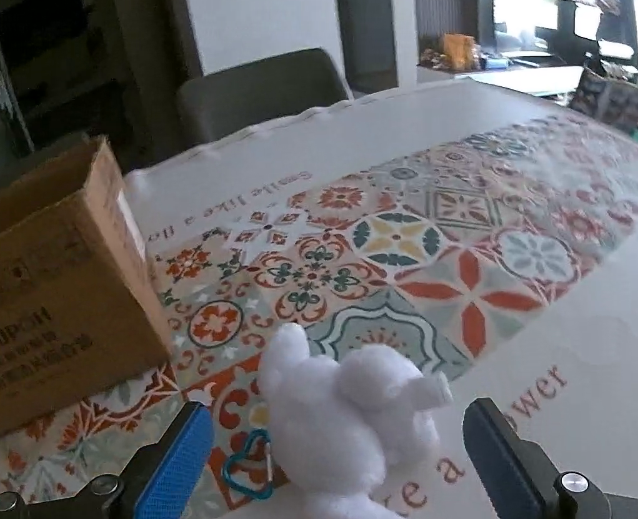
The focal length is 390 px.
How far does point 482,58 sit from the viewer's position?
2445mm

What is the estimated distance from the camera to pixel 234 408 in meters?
0.243

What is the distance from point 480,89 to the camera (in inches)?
30.32

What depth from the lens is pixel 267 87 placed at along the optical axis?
75.0 cm

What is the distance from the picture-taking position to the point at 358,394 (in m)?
0.177

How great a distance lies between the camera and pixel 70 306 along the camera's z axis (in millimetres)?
214

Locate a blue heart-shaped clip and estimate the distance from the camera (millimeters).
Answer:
(252, 465), 209 millimeters

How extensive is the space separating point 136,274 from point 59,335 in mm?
72

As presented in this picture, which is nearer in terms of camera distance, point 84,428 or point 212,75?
point 84,428

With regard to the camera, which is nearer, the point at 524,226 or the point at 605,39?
the point at 524,226

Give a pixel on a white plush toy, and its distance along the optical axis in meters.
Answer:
(357, 434), 0.167 meters

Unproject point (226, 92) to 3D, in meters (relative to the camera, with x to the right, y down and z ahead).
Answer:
(-0.188, -0.341, 0.717)

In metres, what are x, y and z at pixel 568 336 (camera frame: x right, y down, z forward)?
(0.190, 0.055, 0.245)

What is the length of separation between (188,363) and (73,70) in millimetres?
3335

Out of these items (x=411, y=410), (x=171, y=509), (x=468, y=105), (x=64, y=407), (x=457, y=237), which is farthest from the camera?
(x=468, y=105)

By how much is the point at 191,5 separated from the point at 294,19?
42.2 centimetres

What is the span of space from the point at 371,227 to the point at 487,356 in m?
0.181

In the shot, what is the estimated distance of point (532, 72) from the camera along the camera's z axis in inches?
100.34

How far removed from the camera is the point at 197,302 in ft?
1.092

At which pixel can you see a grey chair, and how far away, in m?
(263,90), 0.747 m
